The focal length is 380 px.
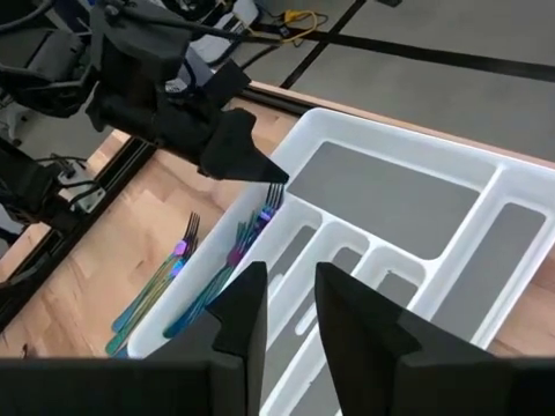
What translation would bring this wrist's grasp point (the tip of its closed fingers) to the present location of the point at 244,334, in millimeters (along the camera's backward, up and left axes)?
(45, -2, 9)

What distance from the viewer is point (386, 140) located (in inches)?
17.56

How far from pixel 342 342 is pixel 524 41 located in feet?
5.983

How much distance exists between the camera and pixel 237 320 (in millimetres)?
70

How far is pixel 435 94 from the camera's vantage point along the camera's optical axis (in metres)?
1.552

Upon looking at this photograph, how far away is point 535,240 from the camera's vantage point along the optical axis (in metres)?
0.348

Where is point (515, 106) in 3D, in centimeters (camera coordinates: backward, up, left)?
(-136.9, 35.6, -83.3)

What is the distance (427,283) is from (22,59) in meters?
0.409

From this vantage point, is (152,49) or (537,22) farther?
(537,22)

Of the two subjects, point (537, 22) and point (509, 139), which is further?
point (537, 22)

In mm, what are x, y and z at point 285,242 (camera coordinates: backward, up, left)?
(-460, -42, -8)

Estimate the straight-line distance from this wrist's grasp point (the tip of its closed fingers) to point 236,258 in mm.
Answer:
367

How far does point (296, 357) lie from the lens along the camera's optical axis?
1.185 feet

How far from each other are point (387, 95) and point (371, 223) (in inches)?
54.29

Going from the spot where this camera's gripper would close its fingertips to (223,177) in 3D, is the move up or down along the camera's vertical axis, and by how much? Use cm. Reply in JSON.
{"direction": "up", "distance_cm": 4.7}

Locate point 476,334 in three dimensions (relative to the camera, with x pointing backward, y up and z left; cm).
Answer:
(-33.1, -10.9, -17.1)

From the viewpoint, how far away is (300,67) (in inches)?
80.10

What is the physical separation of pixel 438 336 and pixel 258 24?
2.691 metres

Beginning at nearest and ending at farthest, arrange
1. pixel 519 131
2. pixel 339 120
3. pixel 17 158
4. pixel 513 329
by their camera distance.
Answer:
pixel 513 329
pixel 339 120
pixel 17 158
pixel 519 131

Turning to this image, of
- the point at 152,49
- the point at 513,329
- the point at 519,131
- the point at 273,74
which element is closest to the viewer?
the point at 152,49

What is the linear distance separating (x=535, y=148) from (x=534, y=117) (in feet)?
0.439

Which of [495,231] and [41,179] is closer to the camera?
[495,231]

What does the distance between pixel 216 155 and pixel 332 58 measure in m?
1.807

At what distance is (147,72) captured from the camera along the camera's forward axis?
0.303 metres

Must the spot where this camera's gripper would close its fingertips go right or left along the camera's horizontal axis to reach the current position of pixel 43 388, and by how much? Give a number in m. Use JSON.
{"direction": "left", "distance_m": 0.026}

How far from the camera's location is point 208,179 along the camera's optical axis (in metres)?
0.595

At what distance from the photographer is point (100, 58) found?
0.308m
